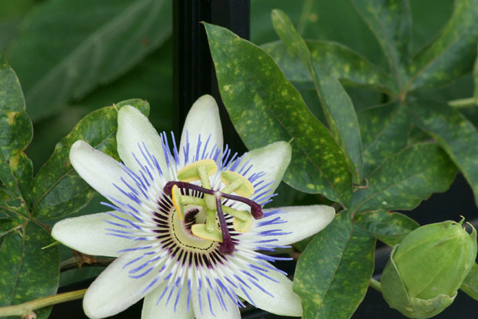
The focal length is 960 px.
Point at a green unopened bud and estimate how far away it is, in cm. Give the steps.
Position in the image: (428, 269)
Edges: (394, 308), (472, 227)
Size in pixels = sqrt((472 - 394)^2 + (308 - 227)^2) = 112 px
Physical size: about 3.2 cm
Depth = focal length * physical size / size in pixels = 960 * 3.2 / 112 = 27.4 cm
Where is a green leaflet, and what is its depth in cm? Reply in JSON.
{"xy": [1, 115], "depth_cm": 27.7}
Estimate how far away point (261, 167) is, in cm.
28.4
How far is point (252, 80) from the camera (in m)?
0.287
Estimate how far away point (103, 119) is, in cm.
27.9
